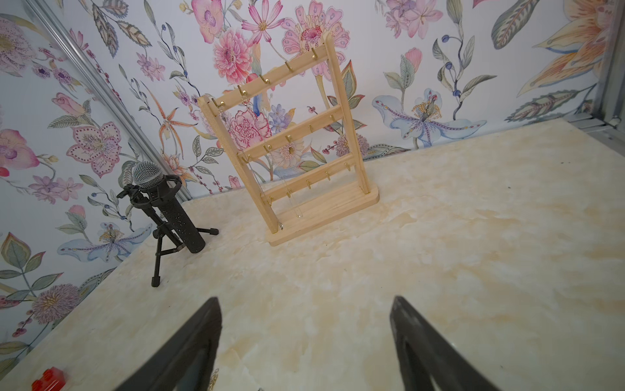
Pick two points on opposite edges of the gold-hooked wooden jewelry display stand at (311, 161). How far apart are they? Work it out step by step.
Actual span ≈ 27.0 cm
Edges: (266, 73), (340, 218)
Span in pixels = √((340 - 266)² + (218 - 73)²) = 163 px
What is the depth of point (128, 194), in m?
0.477
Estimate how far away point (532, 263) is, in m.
0.249
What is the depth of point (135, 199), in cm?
44.3
